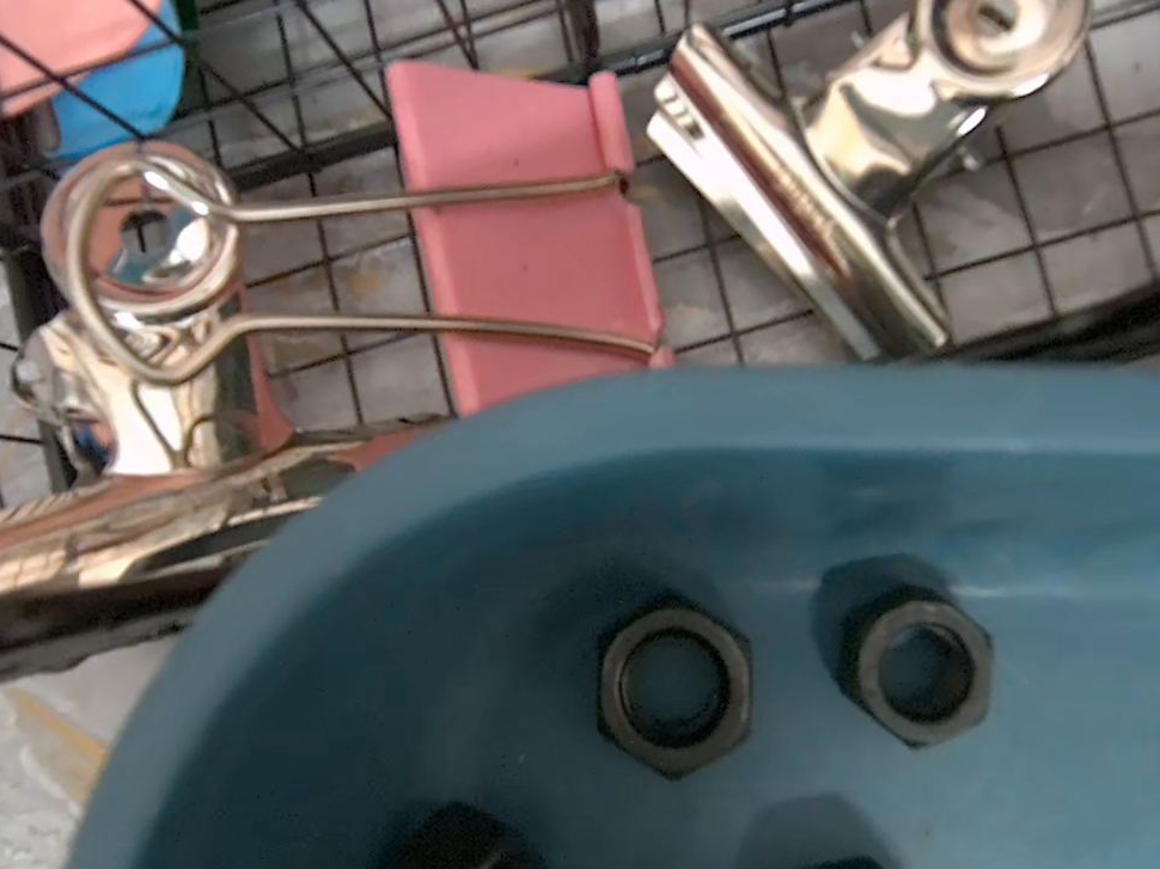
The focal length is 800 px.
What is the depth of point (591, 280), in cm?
10.4
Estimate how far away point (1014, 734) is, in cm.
10.9
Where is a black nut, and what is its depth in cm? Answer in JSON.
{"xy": [916, 665], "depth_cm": 10.4}
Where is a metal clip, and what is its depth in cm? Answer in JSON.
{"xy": [813, 177], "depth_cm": 10.6}
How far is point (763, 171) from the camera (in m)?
0.108
